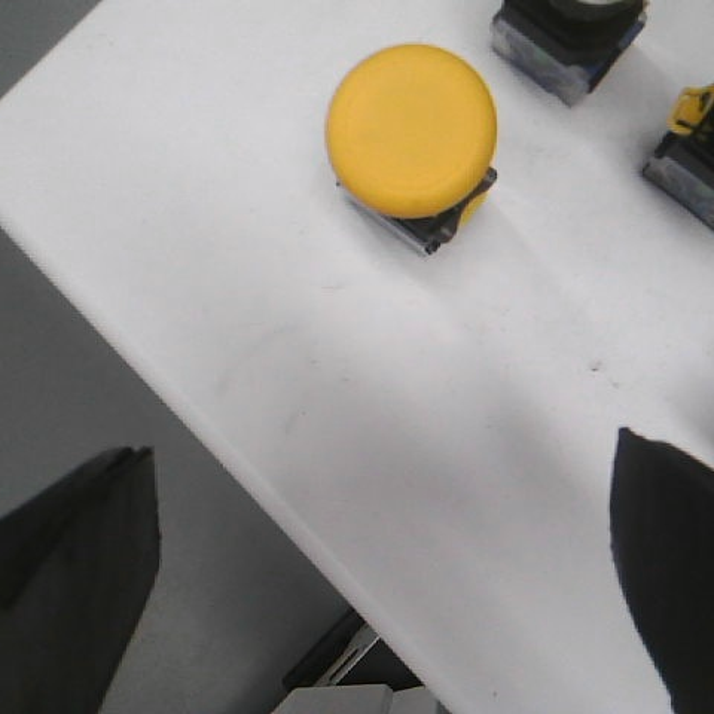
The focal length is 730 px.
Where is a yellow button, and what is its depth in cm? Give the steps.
Pixel: (412, 115)
Opposite edges: (411, 45), (411, 217)
Size in pixels = 217 - 45 = 172 px
Actual size ≈ 3.8 cm
Distance from the camera = focal length × actual size / size in pixels = 730 × 3.8 / 172 = 16.1 cm
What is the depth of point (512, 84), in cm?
23.4
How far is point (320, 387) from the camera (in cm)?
23.4
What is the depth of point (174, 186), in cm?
23.9
